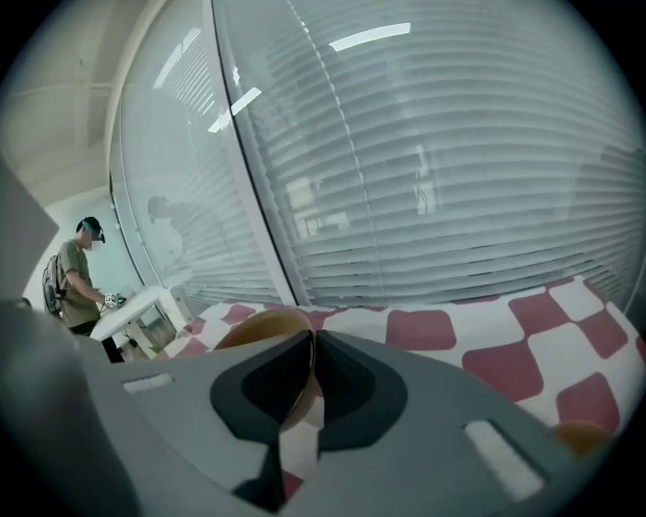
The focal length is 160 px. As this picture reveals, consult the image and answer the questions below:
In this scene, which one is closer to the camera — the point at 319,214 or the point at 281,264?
the point at 319,214

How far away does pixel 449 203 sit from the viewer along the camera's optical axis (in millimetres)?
156

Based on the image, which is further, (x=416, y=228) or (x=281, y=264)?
(x=281, y=264)

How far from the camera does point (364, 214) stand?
203 millimetres

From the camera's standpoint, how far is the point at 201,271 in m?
0.432

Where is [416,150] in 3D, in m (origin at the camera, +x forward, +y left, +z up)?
(0.146, -0.109, 0.124)

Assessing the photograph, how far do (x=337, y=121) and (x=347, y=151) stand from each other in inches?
1.68

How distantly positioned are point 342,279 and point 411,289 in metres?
0.109

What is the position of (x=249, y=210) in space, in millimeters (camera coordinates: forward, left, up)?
(237, 120, 79)

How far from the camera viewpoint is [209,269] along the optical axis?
40.5cm

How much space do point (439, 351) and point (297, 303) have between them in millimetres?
233

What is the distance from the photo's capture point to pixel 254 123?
191 millimetres

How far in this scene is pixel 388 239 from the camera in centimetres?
20.5

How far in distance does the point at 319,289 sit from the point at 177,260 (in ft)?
1.937

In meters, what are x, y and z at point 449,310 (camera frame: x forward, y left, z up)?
(0.172, -0.167, -0.068)

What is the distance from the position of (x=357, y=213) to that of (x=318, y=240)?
74 mm

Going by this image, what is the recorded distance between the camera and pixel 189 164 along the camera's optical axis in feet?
0.879

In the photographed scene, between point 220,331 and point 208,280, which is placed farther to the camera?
point 208,280

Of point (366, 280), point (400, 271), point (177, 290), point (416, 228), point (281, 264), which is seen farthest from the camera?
point (177, 290)

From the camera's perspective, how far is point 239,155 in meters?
0.203

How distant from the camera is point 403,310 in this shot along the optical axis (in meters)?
0.203

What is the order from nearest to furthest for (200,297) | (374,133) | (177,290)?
(374,133) → (177,290) → (200,297)

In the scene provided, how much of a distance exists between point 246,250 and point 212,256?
151 millimetres
